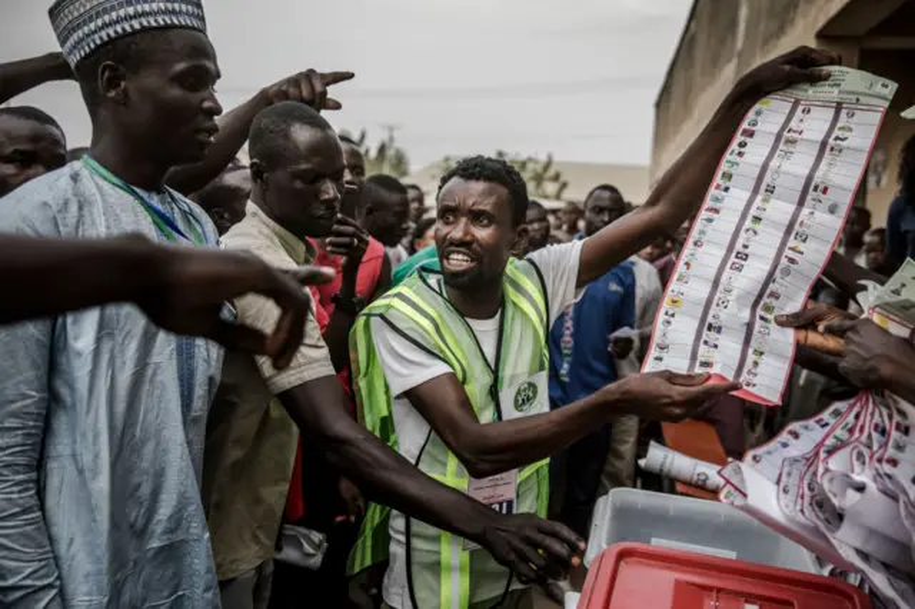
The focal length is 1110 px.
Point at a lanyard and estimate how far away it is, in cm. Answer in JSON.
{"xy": [152, 208], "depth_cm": 168.1}
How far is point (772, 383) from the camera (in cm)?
170.0
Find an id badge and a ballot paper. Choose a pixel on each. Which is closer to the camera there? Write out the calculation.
Id badge: pixel (493, 496), depth: about 193.8 cm
Ballot paper: pixel (769, 230), depth: about 175.9 cm
Compare the depths: 175.9 < 193.8
Closer: ballot paper
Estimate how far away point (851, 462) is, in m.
1.533
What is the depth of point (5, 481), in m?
1.482
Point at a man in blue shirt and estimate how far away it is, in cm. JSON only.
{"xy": [589, 362], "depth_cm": 366.3}
